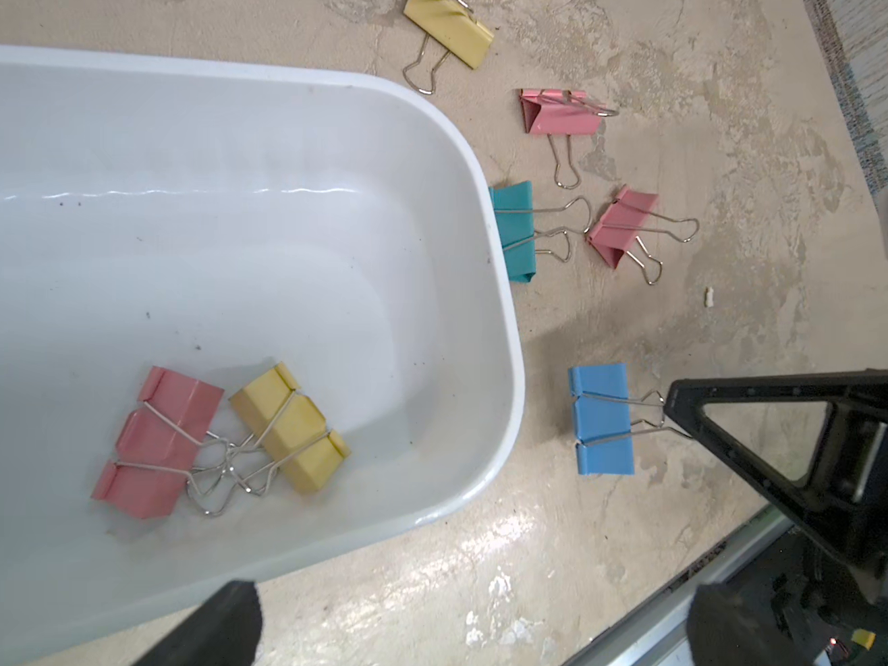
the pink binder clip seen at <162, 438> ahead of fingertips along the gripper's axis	7.9 centimetres
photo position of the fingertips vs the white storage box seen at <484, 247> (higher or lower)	lower
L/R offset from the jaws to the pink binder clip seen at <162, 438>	12.3 centimetres to the left
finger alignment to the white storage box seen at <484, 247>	0.1 centimetres to the right, then 3.7 centimetres up
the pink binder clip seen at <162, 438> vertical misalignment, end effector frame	2.1 centimetres down
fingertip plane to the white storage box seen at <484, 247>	12.4 centimetres
